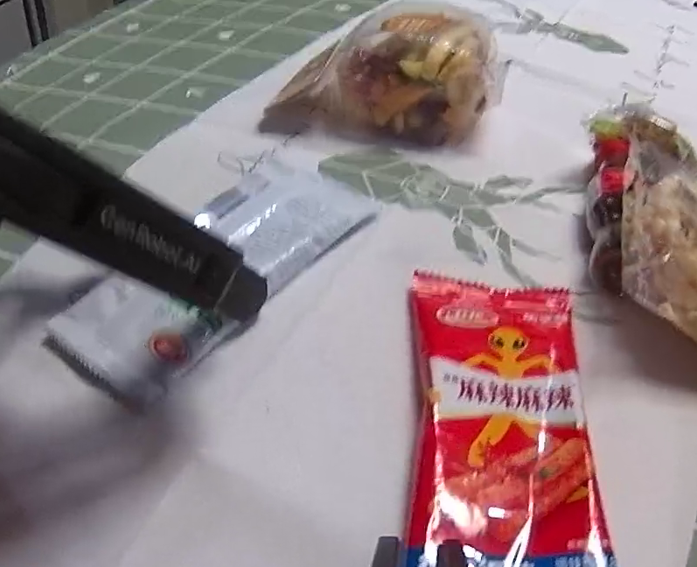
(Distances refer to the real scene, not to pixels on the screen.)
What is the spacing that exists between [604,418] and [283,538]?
0.375 feet

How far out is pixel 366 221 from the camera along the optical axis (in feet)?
0.944

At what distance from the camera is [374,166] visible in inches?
12.66

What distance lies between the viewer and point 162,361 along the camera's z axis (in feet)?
0.749

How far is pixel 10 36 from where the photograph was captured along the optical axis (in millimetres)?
1763

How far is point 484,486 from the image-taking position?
179 millimetres

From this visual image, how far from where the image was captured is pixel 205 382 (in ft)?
0.726

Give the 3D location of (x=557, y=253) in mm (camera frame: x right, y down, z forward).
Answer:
(89, -15, 274)

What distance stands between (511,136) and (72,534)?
288 millimetres

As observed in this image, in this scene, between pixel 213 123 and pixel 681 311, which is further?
pixel 213 123

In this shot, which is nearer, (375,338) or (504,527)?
(504,527)

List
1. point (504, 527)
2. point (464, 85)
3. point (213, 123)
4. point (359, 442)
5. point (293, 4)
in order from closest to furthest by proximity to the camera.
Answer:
point (504, 527) → point (359, 442) → point (464, 85) → point (213, 123) → point (293, 4)

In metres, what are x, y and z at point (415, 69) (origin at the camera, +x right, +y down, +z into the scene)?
(0.031, -0.106, 0.311)

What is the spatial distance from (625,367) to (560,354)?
0.031 m

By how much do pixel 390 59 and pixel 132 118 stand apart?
158 millimetres

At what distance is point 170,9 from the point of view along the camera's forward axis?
0.533 metres

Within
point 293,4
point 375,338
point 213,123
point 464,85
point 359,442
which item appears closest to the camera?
point 359,442

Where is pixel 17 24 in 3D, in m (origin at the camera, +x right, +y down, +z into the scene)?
(-1.043, -0.846, 1.764)

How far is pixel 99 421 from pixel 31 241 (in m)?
0.121

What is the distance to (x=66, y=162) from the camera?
12.5cm

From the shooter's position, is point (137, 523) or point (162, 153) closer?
point (137, 523)

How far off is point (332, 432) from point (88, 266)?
13.8 centimetres

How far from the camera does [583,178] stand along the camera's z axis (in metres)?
0.320
